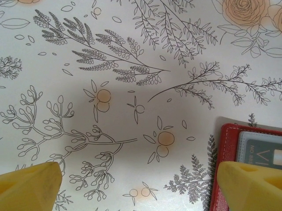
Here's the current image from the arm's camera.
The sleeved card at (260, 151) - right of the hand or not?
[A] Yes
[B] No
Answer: A
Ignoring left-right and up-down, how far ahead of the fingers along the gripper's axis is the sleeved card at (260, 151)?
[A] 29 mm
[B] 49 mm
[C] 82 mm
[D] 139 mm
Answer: A
